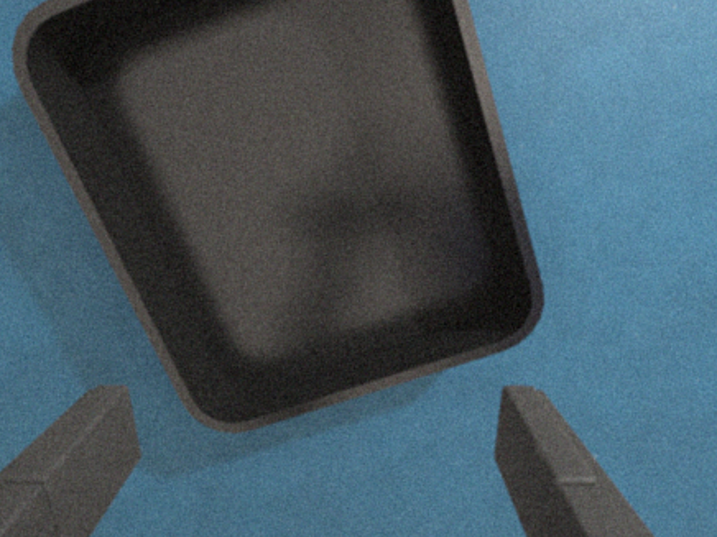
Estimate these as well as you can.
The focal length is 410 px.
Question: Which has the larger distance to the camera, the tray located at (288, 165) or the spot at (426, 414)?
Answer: the spot at (426, 414)

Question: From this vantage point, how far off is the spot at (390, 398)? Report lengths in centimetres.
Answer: 28.8 centimetres

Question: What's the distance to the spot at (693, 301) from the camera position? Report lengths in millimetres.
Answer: 269 millimetres

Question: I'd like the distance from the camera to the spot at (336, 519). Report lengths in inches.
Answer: 12.5 inches

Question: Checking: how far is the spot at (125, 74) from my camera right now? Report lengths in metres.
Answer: 0.227 metres

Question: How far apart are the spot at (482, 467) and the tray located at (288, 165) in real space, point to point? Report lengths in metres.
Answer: 0.252 metres

